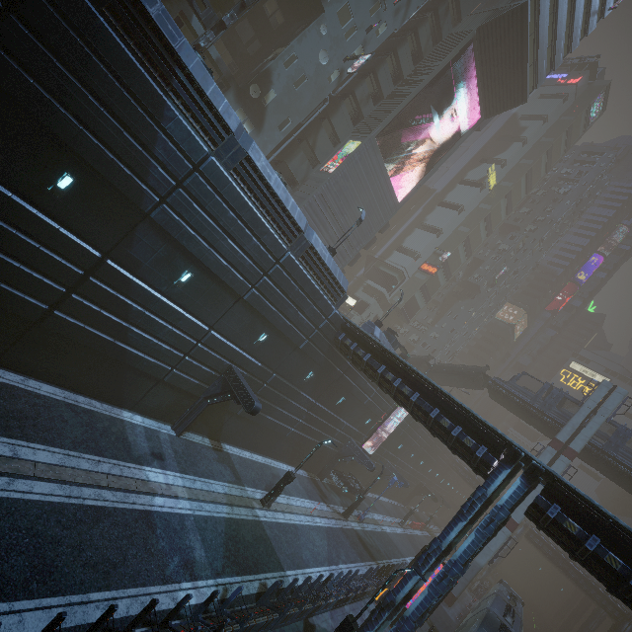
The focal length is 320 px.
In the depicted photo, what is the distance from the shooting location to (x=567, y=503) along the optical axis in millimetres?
12438

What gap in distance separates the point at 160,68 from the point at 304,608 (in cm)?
2198

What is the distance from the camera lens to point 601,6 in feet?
116

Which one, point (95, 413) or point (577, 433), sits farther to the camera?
point (577, 433)

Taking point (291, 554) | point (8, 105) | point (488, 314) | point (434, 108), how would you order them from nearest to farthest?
1. point (8, 105)
2. point (291, 554)
3. point (434, 108)
4. point (488, 314)

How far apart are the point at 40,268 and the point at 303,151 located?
82.6 feet

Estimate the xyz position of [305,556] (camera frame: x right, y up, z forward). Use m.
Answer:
(-0.60, -13.85, 18.20)

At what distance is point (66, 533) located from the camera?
31.0 ft

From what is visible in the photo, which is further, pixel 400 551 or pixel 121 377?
pixel 400 551

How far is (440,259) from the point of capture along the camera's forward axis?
56969mm

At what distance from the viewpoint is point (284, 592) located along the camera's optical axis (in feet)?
41.7

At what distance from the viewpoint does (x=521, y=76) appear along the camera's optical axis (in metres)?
33.6

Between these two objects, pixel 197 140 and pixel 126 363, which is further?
pixel 126 363

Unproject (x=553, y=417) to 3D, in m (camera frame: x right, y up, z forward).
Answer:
(25.46, -10.85, 33.88)

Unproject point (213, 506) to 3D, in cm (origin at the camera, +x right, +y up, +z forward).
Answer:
(-505, -940, 1562)

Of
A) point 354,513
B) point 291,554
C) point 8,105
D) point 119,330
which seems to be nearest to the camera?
point 8,105

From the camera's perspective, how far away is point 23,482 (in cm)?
968

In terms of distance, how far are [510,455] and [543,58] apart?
4201cm

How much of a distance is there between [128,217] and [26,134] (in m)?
3.60

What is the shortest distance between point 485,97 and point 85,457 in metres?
47.1

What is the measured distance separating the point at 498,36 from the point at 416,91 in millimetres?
10204

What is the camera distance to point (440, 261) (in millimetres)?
56719

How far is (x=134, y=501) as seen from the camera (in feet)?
40.2
